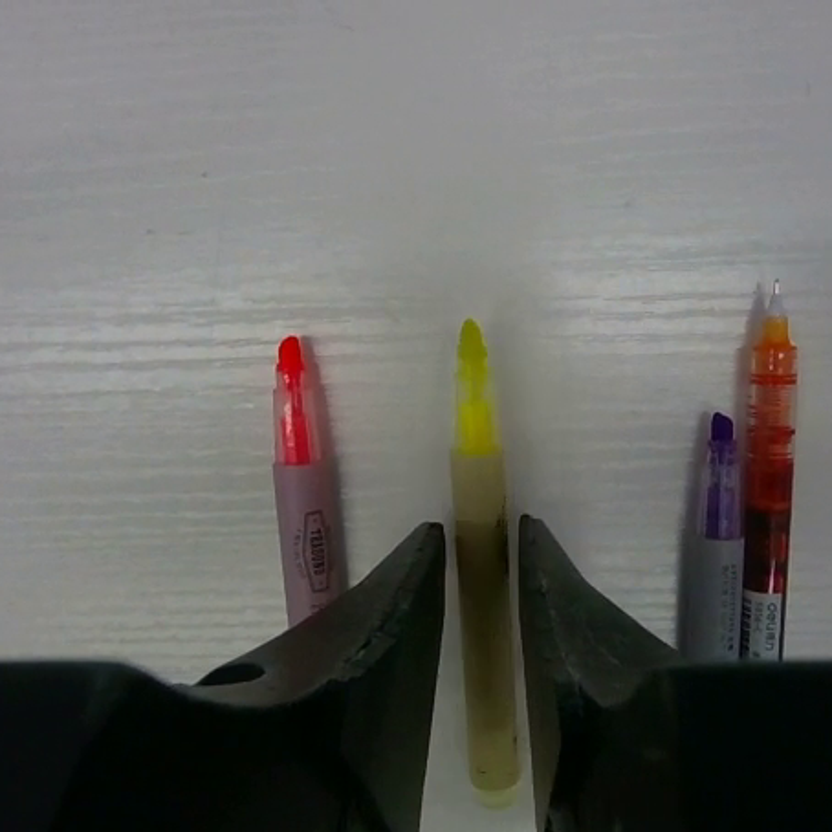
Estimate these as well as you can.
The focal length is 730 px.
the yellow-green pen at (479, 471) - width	1 cm
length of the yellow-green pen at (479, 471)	11 cm
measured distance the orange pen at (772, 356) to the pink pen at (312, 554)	10 cm
